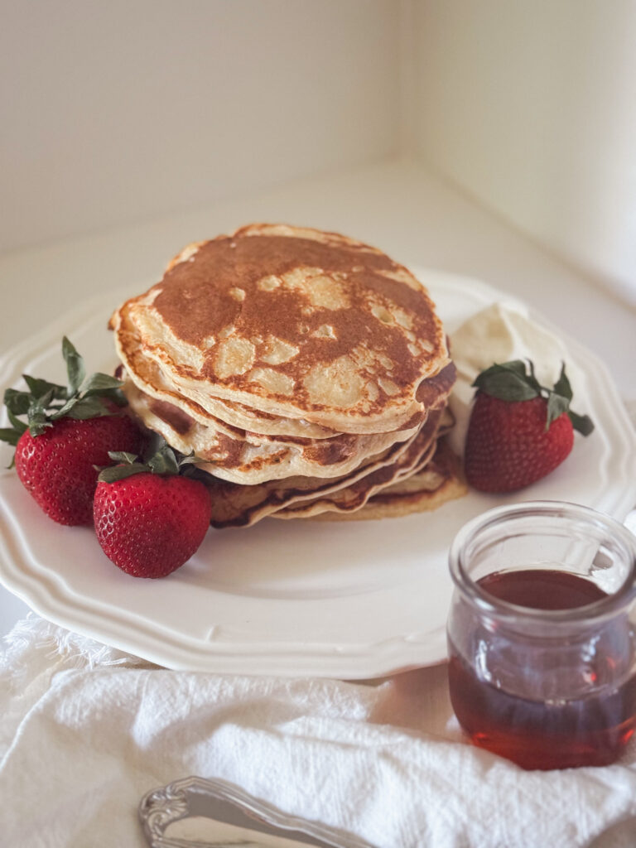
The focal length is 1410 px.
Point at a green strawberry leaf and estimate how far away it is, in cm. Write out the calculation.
Pixel: (508, 382)
Edge pixels: (477, 378), (539, 387)
Span in the image = √((539 − 477)² + (387 − 378)²) = 63 px
Actual span ≈ 2.3 cm
Distance = focal length × actual span / span in the image = 1410 × 2.3 / 63 = 51.5 cm
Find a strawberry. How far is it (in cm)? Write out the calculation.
Pixel: (518, 427)
Edge pixels: (484, 490), (562, 366)
Span in the image = √((562 − 484)² + (490 − 366)²) = 146 px
Actual span ≈ 5.4 cm
Distance = focal length × actual span / span in the image = 1410 × 5.4 / 146 = 52.2 cm
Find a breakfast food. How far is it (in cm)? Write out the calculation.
Pixel: (289, 372)
Edge pixels: (116, 310), (447, 427)
Span in the image = √((447 − 116)² + (427 − 310)²) = 351 px
Actual span ≈ 12.5 cm
Distance = focal length × actual span / span in the image = 1410 × 12.5 / 351 = 50.2 cm
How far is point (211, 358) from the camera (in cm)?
49.3
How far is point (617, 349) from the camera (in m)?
0.620
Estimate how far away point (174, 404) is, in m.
0.498
